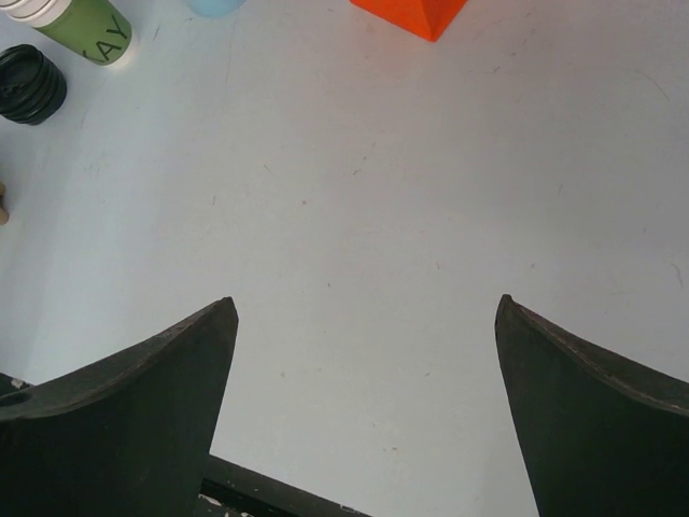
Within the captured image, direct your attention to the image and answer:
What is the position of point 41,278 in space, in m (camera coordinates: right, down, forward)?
(-0.355, 0.023, 0.559)

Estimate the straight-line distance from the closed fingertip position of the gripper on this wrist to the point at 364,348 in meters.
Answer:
0.259

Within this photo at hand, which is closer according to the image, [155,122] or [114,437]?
[114,437]

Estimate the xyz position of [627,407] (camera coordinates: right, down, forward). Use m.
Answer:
(0.046, 0.024, 0.072)

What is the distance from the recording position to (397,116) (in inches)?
17.19

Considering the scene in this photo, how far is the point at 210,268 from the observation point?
47.6 cm

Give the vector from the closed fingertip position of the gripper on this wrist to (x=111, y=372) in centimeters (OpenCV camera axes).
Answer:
(-5.1, 0.5, -5.8)

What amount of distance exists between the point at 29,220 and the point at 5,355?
0.163 metres

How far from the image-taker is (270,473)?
409 mm

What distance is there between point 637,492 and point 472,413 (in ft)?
1.004

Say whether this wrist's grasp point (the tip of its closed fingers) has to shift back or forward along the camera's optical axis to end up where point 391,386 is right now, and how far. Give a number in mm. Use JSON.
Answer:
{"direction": "forward", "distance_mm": 237}

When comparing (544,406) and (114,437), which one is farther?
(544,406)

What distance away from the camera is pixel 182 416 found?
0.108m

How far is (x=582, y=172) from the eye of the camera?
1.202 feet

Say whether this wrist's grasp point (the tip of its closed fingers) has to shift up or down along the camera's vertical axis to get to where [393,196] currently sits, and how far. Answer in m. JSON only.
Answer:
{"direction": "up", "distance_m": 0.073}

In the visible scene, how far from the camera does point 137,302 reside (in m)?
0.500

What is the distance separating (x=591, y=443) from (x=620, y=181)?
13.19 inches

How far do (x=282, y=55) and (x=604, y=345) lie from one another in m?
0.419

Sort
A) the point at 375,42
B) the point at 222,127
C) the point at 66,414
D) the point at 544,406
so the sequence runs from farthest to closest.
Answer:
the point at 222,127 > the point at 375,42 > the point at 544,406 > the point at 66,414

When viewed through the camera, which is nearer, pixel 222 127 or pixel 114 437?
pixel 114 437

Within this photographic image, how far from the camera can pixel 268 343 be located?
435mm

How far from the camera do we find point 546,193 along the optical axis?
373 millimetres

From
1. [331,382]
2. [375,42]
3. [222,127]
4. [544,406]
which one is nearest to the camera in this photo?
[544,406]

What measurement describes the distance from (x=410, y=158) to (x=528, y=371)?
329 millimetres

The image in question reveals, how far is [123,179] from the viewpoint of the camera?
545mm

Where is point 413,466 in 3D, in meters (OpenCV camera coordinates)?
(0.056, 0.166, 0.366)

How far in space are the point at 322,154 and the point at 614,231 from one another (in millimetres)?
268
